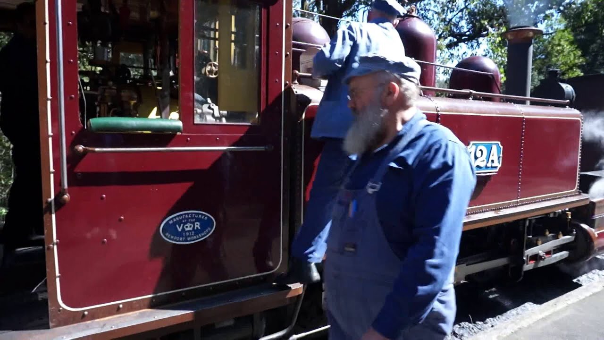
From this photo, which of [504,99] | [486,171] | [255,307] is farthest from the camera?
[504,99]

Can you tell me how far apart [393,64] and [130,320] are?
1646 mm

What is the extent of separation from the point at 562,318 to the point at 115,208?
4.00m

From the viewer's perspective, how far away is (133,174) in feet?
7.48

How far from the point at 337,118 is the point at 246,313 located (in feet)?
3.75

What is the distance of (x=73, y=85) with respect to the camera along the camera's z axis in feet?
7.07

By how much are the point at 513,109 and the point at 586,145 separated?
3314mm

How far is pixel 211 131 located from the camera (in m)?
2.50

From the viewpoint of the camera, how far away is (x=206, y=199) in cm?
251

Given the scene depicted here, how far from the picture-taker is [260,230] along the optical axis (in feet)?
8.91

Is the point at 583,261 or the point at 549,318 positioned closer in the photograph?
the point at 549,318

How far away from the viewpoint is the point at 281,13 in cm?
270

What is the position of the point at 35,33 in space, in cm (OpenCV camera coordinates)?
(-163, -84, 299)

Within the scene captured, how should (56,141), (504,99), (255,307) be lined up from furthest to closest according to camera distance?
1. (504,99)
2. (255,307)
3. (56,141)

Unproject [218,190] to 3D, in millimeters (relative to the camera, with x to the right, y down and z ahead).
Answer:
(-436, 107, 2539)

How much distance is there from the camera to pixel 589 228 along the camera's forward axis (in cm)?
524

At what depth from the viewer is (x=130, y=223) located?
230 centimetres

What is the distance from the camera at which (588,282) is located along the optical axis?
222 inches

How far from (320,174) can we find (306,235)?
0.33 metres

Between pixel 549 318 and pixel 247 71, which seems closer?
pixel 247 71

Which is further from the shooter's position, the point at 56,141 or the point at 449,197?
the point at 56,141

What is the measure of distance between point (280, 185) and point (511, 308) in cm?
335

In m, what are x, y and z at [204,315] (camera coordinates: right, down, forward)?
(-0.49, 0.72, 2.43)
